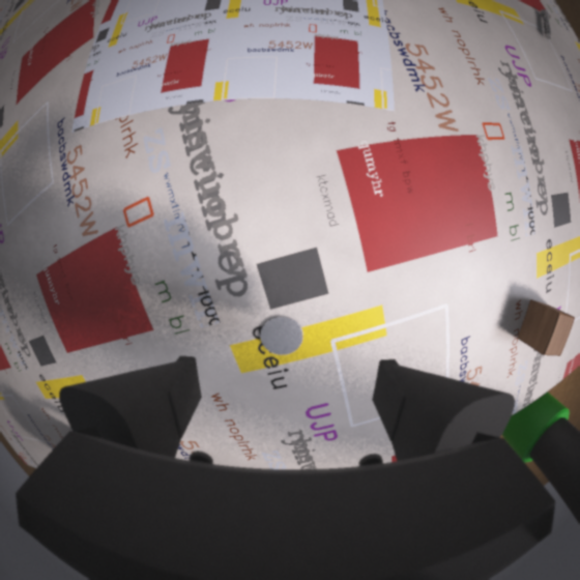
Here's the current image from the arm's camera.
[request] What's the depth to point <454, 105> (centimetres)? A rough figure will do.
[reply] 11 centimetres
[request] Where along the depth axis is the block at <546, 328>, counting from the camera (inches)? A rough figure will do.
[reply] 5 inches
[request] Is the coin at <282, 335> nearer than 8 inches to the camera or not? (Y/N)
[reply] Y
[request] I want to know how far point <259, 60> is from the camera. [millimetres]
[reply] 109 millimetres
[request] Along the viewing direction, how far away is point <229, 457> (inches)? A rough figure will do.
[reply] 7 inches
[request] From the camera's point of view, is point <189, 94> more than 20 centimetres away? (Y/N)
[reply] N
